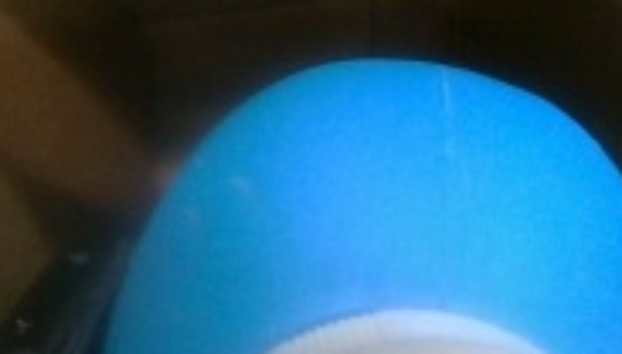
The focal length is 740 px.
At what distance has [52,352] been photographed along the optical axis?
7.0 cm

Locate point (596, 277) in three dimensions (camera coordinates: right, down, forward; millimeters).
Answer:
(30, 11, 78)

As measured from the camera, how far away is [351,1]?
0.223 m

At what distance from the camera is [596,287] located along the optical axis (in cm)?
7.7

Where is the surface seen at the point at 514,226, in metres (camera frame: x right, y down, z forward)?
(0.021, 0.005, 0.076)

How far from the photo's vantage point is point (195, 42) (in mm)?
224

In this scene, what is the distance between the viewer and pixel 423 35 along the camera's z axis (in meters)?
0.226

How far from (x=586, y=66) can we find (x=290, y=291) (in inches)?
2.52

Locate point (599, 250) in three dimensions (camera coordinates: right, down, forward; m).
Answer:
(0.030, 0.008, 0.079)

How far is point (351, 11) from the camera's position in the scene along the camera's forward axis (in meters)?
0.224

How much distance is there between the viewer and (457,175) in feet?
0.251

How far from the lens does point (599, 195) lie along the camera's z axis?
0.267 ft

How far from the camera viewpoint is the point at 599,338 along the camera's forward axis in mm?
76

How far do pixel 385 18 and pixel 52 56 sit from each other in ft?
0.432

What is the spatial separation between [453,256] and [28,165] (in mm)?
55

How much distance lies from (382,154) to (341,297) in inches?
0.61

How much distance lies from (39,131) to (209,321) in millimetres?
42
